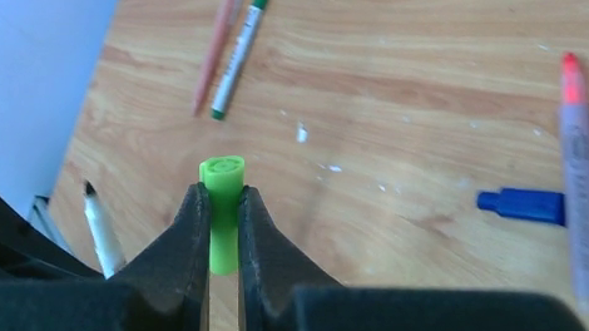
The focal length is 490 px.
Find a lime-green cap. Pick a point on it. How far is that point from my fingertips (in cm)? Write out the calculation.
Where the fingertips would meet: at (209, 196), depth ≈ 14.9 cm
Lime-green cap: at (222, 216), depth ≈ 13.5 cm
Forward = object depth − fingertip depth = 13.5 − 14.9 = -1.4 cm
Right of the fingertips ≈ 0.4 cm
Down from the fingertips ≈ 0.4 cm
Straight-line distance = √(forward² + right² + down²) = √((-1.4)² + 0.4² + 0.4²) = 1.5 cm
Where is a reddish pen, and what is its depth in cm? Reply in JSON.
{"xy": [219, 42], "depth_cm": 44.4}
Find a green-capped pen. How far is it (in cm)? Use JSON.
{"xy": [246, 42], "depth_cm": 40.9}
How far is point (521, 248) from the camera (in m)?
0.206
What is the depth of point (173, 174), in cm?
45.9
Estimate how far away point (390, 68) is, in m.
0.289
